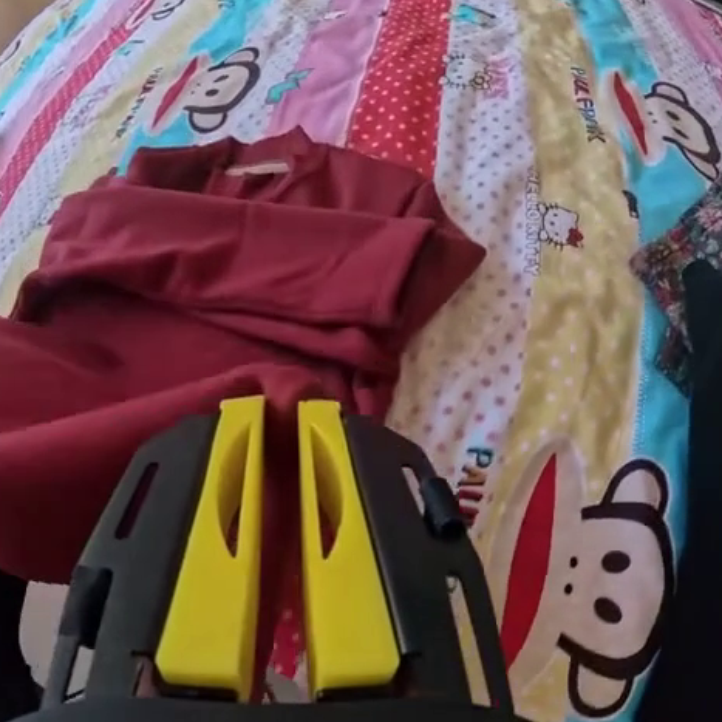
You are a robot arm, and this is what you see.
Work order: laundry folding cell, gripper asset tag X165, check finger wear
Query: How much distance separates the camera from the point at 116,187 (cm)? Format: JSON
Result: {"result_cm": 44.3}
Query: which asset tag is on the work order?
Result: X165
Query: How far away from the viewer does the point at 177,33 sit (cm)? Format: JSON
Result: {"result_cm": 68.4}
Query: Is it the point at 566,81 or the point at 633,493 that's farther from the camera? Format: JSON
Result: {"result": "point at 566,81"}
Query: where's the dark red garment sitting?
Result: It's lying on top of the bedding.
Query: Of the striped cartoon bedsheet at pixel 459,62 and the point at 316,291, is the latter farther from the camera? Format: JSON
Result: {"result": false}
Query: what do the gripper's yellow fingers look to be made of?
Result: Plastic, by the look of it
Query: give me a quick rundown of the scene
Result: A gripper with two yellow fingers is pointed at a dark red, partly folded garment on a bed. The bedding is colorful, with stripes, polka dots and cartoon monkey faces. Some dark and floral-patterned fabric shows at the right edge.
